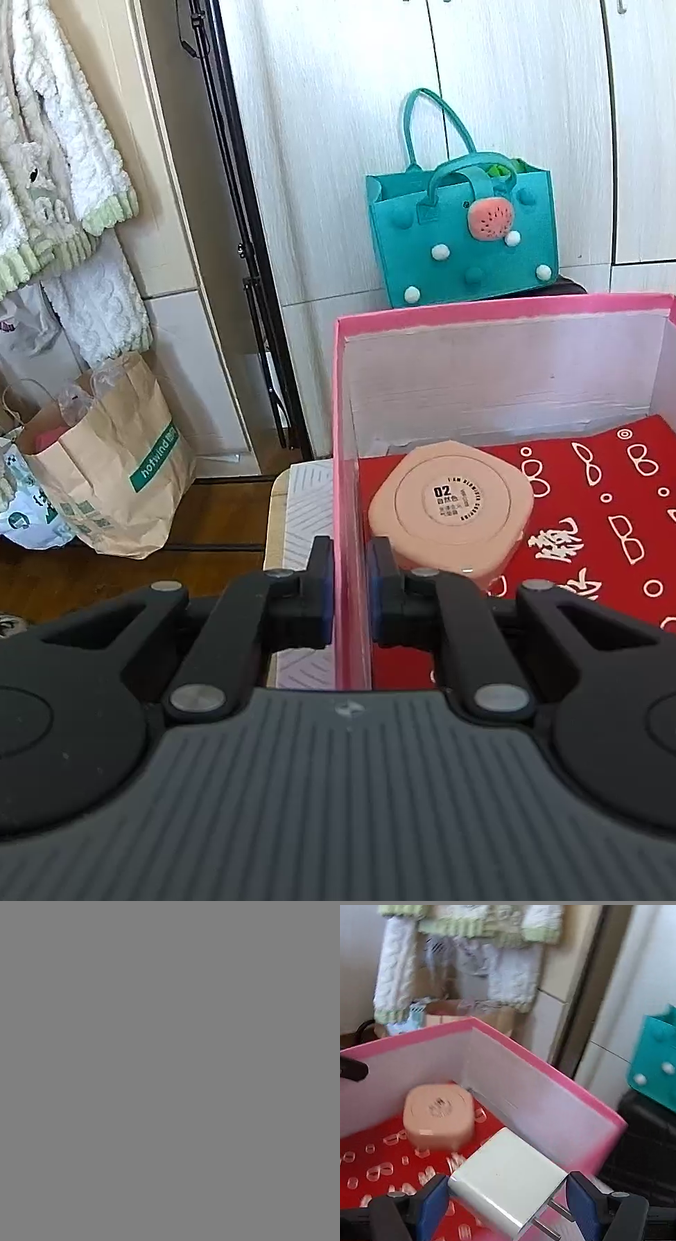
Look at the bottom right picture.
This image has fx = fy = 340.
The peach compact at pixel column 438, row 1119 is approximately 0.074 m in width.
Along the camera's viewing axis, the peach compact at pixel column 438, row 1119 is 0.333 m out.
